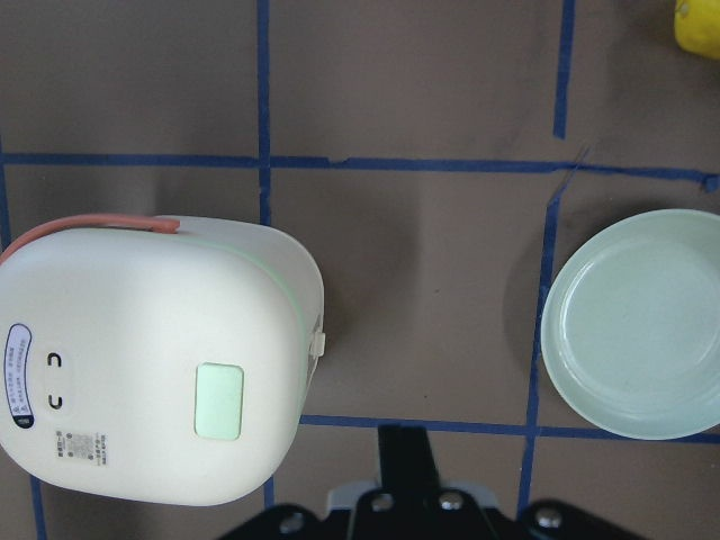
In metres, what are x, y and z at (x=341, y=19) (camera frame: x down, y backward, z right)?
(-0.198, -0.416, -0.020)

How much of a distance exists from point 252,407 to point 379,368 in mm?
199

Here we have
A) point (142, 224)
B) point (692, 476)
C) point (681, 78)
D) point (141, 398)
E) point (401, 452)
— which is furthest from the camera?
point (692, 476)

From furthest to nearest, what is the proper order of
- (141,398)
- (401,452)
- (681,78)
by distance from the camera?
1. (681,78)
2. (141,398)
3. (401,452)

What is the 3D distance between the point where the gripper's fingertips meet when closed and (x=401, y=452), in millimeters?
23

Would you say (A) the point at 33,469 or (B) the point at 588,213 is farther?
(B) the point at 588,213

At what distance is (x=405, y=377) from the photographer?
0.47 meters

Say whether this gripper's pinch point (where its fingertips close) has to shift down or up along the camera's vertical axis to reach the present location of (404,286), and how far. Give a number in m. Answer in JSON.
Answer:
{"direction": "up", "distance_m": 0.043}

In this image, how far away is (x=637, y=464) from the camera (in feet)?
1.56

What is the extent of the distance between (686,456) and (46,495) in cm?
62.9

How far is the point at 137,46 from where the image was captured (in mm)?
429

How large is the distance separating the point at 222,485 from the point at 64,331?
124 millimetres

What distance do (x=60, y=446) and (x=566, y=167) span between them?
41.0cm

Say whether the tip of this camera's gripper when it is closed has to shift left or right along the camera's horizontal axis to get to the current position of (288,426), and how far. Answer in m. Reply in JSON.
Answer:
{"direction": "left", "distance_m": 0.057}

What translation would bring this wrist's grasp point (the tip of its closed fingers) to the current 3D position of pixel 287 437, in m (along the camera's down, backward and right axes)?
(0.041, -0.148, -0.058)

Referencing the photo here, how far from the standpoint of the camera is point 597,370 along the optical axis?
0.45m

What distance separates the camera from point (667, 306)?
1.439 ft

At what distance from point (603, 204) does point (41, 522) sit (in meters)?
0.64

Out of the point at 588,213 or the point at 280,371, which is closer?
the point at 280,371

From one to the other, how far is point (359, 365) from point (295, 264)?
153 millimetres

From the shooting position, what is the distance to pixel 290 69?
426 mm

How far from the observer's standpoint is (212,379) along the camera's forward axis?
0.28m

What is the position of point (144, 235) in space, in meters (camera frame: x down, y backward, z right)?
(-0.018, -0.300, -0.128)

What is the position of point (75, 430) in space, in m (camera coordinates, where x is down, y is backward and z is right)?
(0.093, -0.295, -0.166)

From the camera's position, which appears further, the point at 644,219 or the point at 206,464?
the point at 644,219

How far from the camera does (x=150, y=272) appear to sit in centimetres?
28.1

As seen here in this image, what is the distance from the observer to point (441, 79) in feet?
1.38
